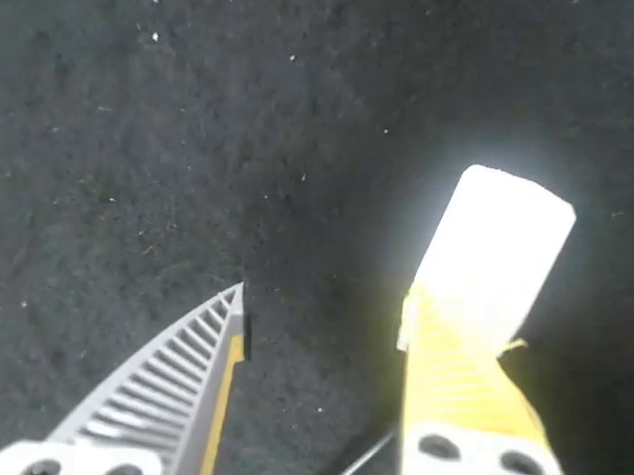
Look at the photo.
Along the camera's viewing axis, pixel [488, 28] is 15.0 centimetres out.
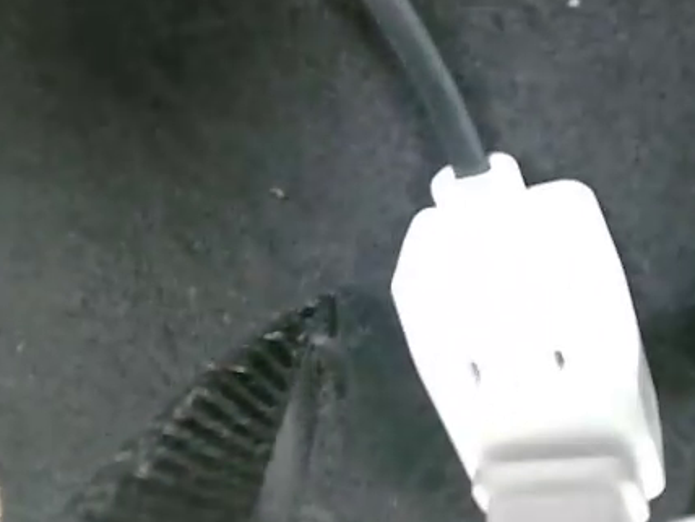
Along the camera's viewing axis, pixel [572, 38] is 9.0 centimetres out.
